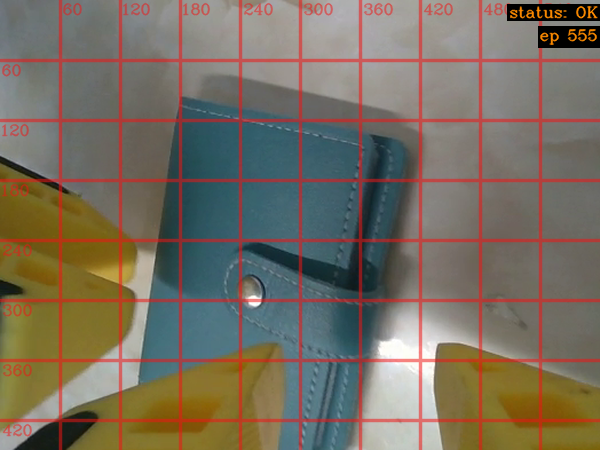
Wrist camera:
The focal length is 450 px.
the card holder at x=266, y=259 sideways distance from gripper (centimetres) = 2.7 left
